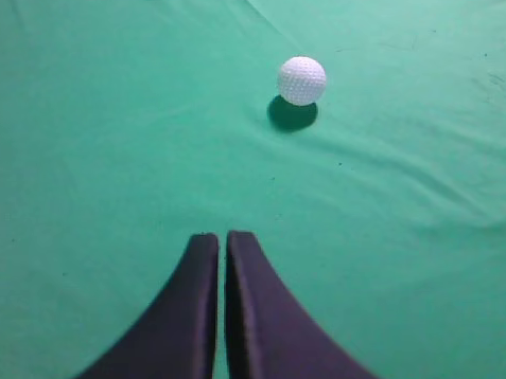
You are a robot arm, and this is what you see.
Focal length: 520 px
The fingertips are 18.6 cm off the tabletop.
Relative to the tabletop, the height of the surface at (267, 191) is 0.0 cm.
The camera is 29.5 cm above the tabletop.
